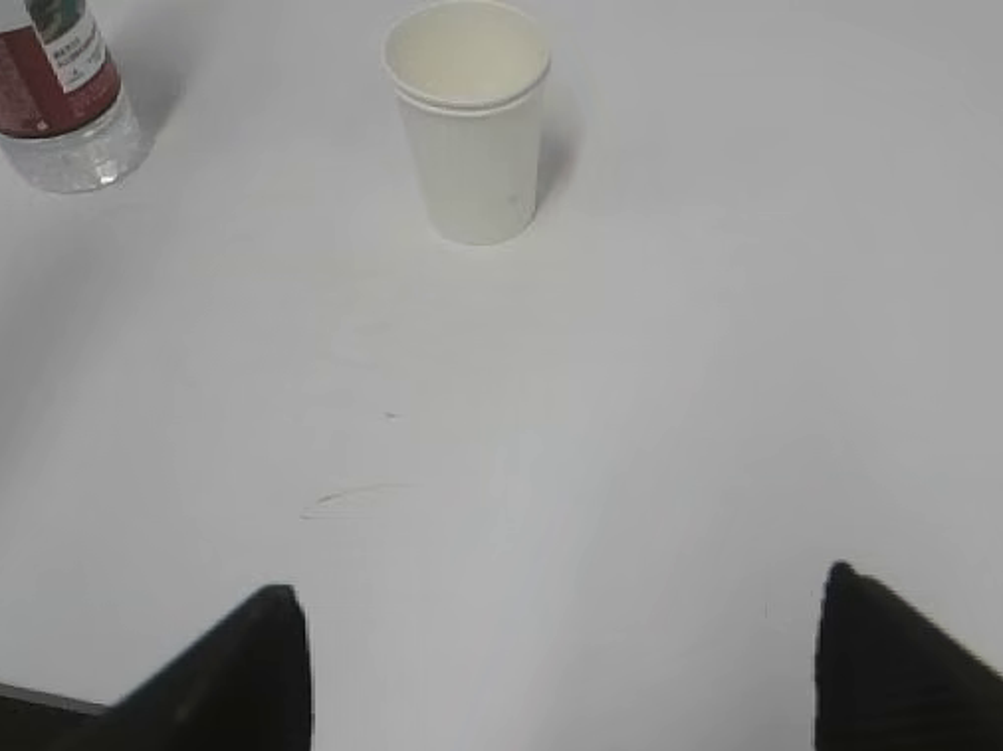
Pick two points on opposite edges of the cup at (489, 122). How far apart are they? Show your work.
Real size ~ 5.9 cm
Edges: (405, 122), (542, 122)
Size in pixels = 542 - 405 = 137 px
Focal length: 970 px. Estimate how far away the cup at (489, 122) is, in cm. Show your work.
Depth = focal length * real size / size in pixels = 970 * 5.9 / 137 = 41.8 cm
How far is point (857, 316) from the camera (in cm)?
45.3
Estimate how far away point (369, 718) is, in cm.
34.6
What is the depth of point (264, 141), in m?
0.512
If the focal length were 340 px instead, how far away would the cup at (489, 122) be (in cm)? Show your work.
Depth = focal length * real size / size in pixels = 340 * 5.9 / 137 = 14.6 cm
